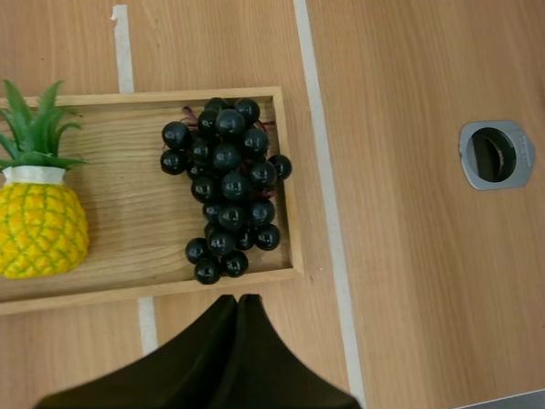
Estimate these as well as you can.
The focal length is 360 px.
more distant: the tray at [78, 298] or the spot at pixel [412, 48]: the spot at pixel [412, 48]
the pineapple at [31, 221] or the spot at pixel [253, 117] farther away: the spot at pixel [253, 117]
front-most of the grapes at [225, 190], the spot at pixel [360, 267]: the grapes at [225, 190]
